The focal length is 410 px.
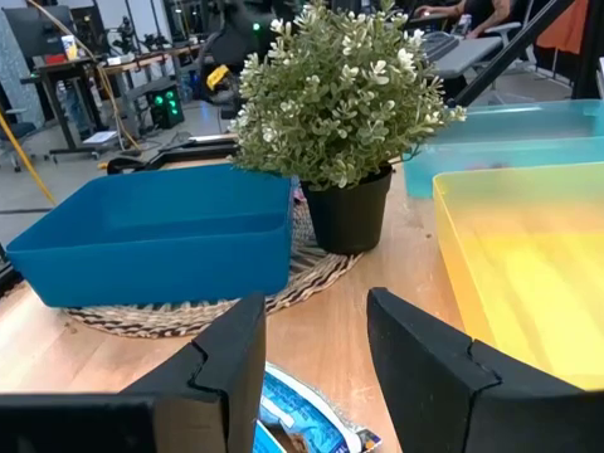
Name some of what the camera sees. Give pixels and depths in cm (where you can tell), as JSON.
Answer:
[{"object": "blue tray", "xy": [166, 233]}, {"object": "blue bar", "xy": [303, 422], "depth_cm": 22.3}]

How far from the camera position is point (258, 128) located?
0.325 m

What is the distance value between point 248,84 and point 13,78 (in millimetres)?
4546

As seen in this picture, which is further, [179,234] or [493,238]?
[179,234]

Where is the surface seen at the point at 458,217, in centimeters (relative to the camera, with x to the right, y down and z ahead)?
(15.3, -0.9, 41.1)

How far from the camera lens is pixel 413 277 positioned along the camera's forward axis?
0.371 metres

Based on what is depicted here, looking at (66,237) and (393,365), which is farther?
(66,237)

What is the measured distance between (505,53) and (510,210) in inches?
14.06

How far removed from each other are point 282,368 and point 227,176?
26.7 cm

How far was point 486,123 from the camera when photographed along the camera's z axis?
24.49 inches

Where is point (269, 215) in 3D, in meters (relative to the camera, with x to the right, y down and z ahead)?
(-0.040, -0.013, 0.497)

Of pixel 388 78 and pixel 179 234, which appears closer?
pixel 388 78

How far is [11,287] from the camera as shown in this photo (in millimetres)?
427

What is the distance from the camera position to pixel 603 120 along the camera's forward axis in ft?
1.749

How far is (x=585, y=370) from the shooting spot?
0.265m

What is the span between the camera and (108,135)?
370.8 centimetres

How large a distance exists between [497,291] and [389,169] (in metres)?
0.135

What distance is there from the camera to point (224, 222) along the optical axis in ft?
1.635
